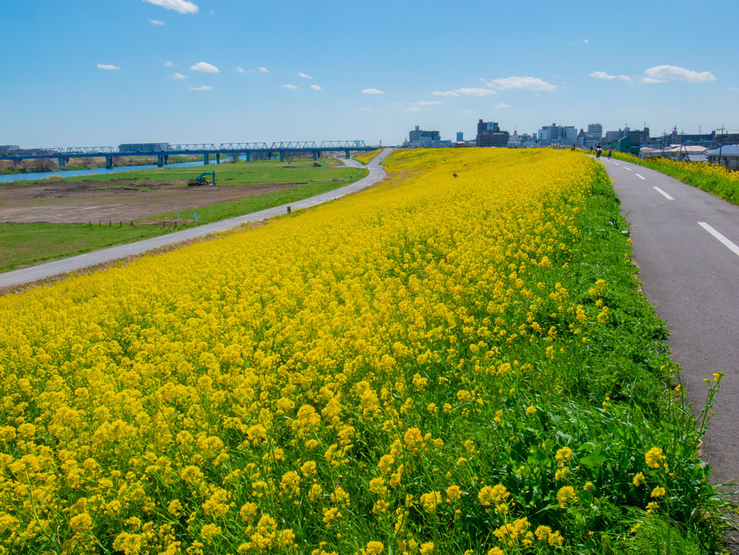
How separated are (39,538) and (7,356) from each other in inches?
222

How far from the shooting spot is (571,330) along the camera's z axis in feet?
18.7

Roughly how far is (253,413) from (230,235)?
23.8 meters

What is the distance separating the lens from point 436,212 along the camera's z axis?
15.3 m

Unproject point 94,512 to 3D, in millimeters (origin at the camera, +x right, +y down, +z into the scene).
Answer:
(-2405, 2052, 3965)

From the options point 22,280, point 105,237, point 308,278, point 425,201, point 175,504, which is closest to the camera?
point 175,504

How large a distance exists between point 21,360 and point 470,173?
37.2 m

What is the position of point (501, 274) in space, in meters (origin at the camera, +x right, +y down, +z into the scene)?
(2.39, -0.06, 8.18)

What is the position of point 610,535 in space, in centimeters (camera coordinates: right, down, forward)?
(153, 164, 289)

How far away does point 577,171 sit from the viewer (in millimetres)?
19703

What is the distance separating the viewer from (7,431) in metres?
5.17

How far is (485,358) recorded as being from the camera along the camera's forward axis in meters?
5.32

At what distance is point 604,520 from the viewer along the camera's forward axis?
3.04 metres

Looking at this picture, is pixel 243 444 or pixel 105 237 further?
pixel 105 237

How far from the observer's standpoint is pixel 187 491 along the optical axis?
4.21 m

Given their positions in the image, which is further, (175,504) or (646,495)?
(175,504)

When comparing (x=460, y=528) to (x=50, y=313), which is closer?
(x=460, y=528)

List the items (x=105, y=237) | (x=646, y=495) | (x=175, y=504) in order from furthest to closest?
(x=105, y=237)
(x=175, y=504)
(x=646, y=495)

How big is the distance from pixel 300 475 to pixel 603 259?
22.3 feet

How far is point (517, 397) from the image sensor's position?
4332mm

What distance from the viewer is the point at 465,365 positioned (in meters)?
5.48

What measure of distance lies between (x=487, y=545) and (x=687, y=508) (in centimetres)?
133

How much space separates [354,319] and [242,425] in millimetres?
2834
